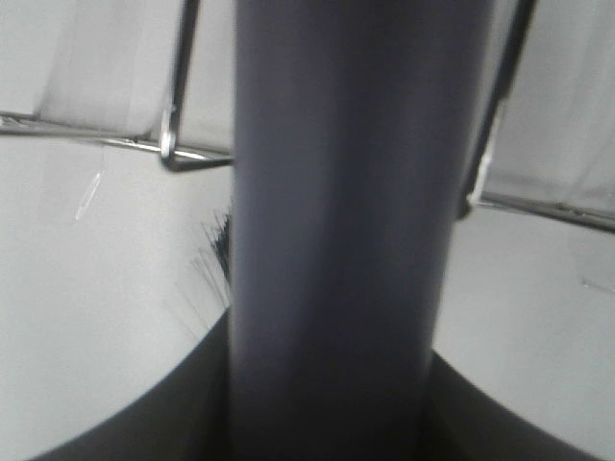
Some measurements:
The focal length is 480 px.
<question>What's the z-distance of pixel <532, 431> from the camera?
(1) 7 cm (2) 4 cm</question>
<answer>(1) 7 cm</answer>
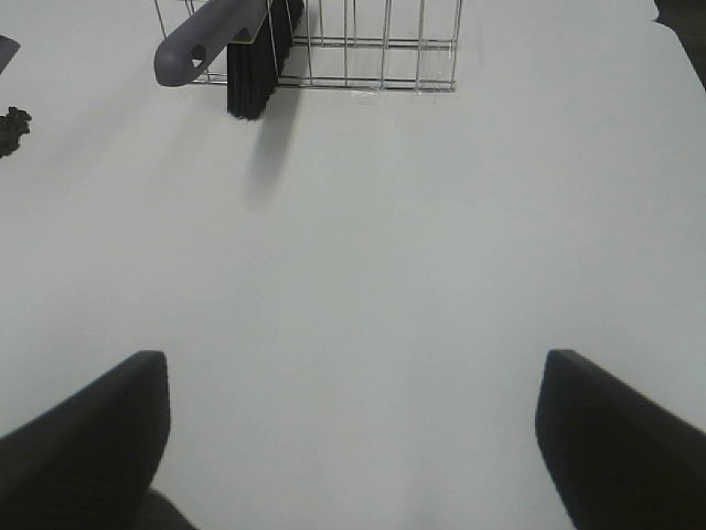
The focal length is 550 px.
<question>What's the z-distance of pixel <617, 428> from the camera?
(1) 9 cm (2) 4 cm</question>
<answer>(1) 9 cm</answer>
